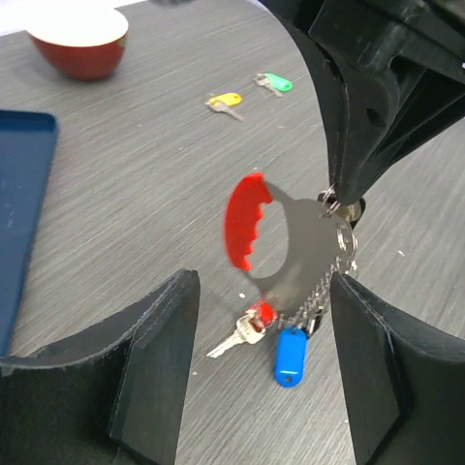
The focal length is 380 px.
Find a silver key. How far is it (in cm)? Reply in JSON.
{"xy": [245, 333], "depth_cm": 31.9}
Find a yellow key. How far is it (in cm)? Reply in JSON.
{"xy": [230, 99], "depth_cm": 52.8}
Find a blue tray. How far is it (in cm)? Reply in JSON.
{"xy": [8, 145], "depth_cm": 40.0}
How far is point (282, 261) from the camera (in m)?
0.38
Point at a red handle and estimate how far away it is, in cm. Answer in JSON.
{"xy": [243, 213], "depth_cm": 24.2}
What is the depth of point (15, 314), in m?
0.29
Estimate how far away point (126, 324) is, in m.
0.09
